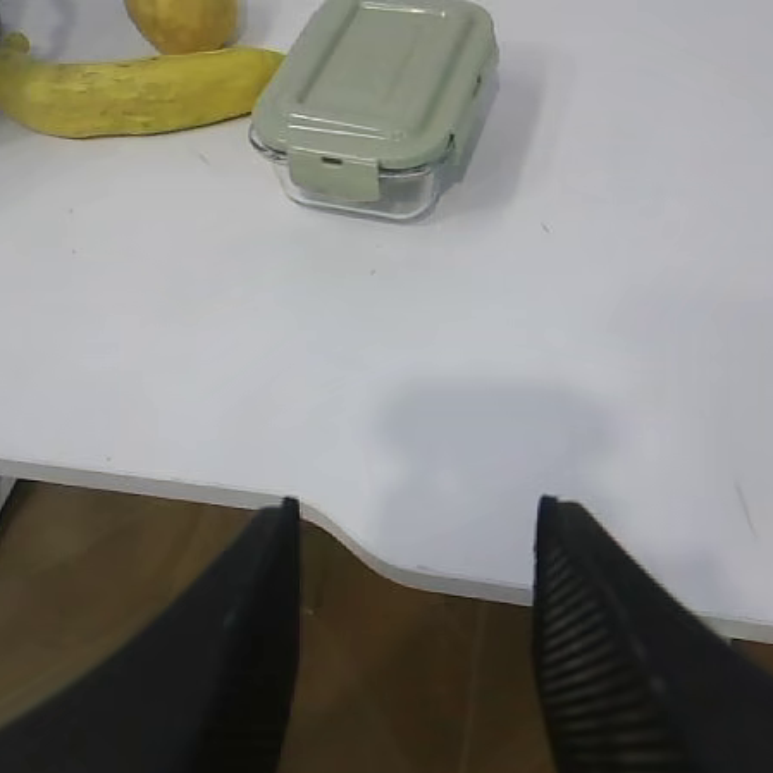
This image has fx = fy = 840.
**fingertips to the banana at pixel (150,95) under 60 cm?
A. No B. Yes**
B

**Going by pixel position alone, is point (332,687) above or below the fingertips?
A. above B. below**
B

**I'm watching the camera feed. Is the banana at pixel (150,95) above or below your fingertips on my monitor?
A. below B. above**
B

